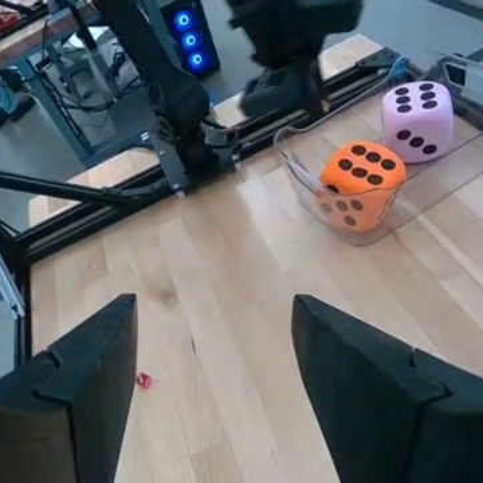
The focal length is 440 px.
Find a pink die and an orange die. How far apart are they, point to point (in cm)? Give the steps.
Pink die: at (417, 102), depth ≈ 56.4 cm
Orange die: at (364, 173), depth ≈ 51.5 cm
Offset across the image ≈ 13.6 cm
Depth offset = 56.4 - 51.5 = 4.9 cm
Distance = sqrt(offset across the image^2 + depth offset^2) = sqrt(13.6^2 + 4.9^2) = 14.5 cm
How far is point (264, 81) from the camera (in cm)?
41.2
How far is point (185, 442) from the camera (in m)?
0.476
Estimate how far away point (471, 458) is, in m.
0.051
